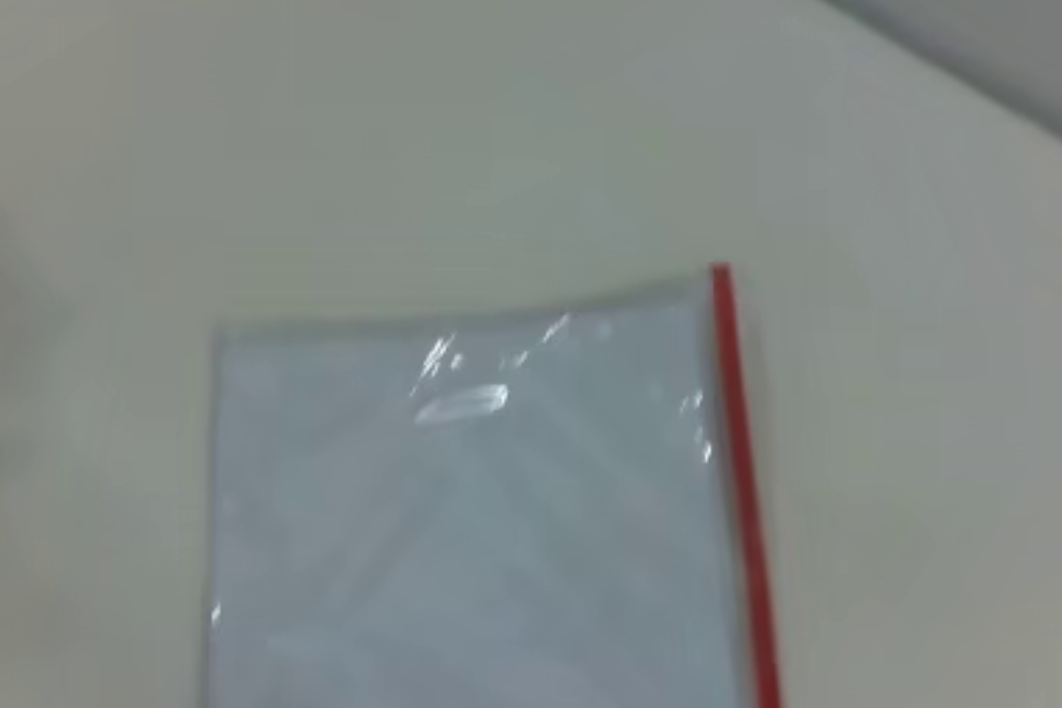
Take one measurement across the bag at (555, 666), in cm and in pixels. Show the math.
Real size ≈ 23.3 cm
Opposite edges: (204, 666), (776, 666)
Size in the image = 776 - 204 = 572 px
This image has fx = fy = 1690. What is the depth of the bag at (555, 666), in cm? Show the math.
Depth = focal length · real size / size in the image = 1690 · 23.3 / 572 = 68.8 cm
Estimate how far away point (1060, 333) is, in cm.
74.0
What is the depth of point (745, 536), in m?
0.707
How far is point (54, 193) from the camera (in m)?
0.804
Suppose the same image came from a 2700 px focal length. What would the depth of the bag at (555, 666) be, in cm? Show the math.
Depth = focal length · real size / size in the image = 2700 · 23.3 / 572 = 110.0 cm
